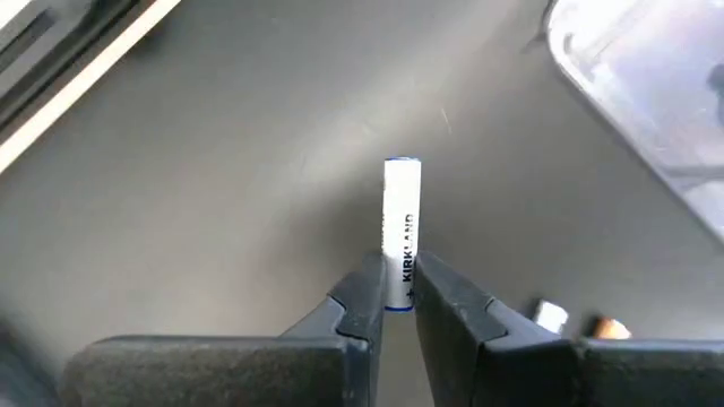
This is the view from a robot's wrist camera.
Input: What's the camera's distance to the surface at (49, 25)?
Output: 0.144 m.
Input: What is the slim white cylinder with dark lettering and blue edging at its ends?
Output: It is a Kirkland battery.
Input: How far does the point at (403, 235) lie from the point of view of this shot?
Output: 0.098 m.
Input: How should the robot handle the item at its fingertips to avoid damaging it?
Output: It should hold the item with a gentle but steady grip, taking care not to crush, puncture or drop it.
Input: What distance separates the surface at (398, 286) from the camera?
Output: 0.099 m.
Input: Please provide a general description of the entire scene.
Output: Two dark gripper fingers reach in from the bottom of the view and meet at a white cylindrical battery above a plain grey surface. A shiny, pale tray-like object with rounded corners occupies the upper right, while a dark object with a bright strip along its edge crosses the upper left. Two small items, one whitish and one orange-brown, lie near the lower right.
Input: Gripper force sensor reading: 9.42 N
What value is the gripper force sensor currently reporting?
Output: The gripper force sensor is reporting 9.42 N.
Input: Guess how far the surface at (154, 251) is from the lens.
Output: 0.167 m.
